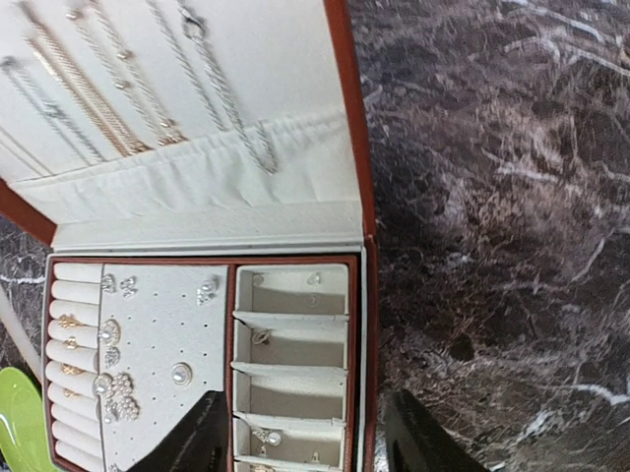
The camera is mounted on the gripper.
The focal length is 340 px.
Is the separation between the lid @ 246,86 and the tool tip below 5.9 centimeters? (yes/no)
no

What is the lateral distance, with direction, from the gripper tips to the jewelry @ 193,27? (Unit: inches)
It's 1.3 inches to the left.

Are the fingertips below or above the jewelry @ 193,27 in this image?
In the image, the fingertips are below the jewelry @ 193,27.

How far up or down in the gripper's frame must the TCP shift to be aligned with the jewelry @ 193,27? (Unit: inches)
It's 4.2 inches up.

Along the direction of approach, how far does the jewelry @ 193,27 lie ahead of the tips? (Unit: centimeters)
Estimated 4.0 centimeters.

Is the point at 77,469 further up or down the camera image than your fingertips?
In the camera image, the point at 77,469 appears further down.

